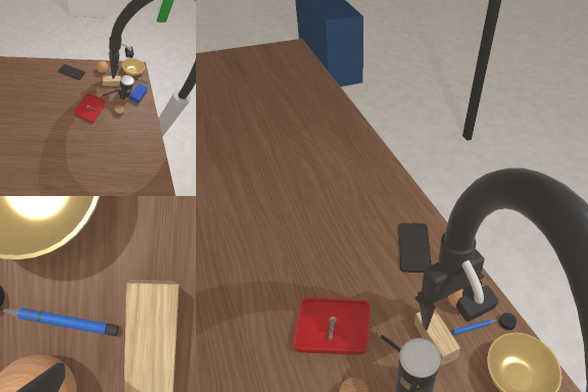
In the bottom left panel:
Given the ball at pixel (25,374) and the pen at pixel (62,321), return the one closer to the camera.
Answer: The ball, I think.
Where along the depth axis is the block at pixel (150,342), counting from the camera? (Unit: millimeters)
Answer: It's about 161 mm away.
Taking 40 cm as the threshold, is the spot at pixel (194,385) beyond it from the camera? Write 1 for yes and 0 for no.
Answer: 0
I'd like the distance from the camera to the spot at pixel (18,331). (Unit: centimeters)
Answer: Roughly 22.8 cm from the viewpoint.
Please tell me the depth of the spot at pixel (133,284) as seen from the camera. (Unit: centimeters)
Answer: Roughly 15.8 cm from the viewpoint.
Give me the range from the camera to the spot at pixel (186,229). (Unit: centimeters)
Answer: About 18.1 cm.
